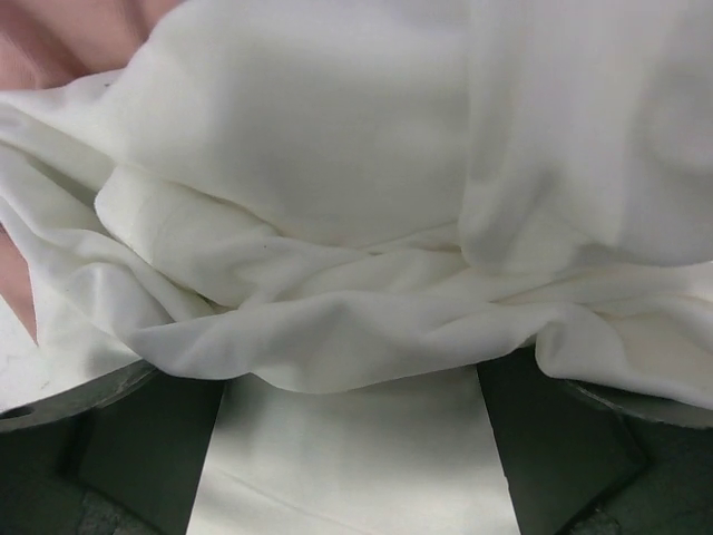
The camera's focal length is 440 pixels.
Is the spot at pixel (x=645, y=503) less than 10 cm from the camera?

yep

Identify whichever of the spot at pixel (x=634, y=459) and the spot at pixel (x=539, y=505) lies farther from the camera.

the spot at pixel (x=539, y=505)

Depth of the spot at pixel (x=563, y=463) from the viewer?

9 cm

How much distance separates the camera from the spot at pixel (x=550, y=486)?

9 cm

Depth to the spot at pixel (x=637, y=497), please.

6 cm

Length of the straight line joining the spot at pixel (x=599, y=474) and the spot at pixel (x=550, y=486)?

2 cm

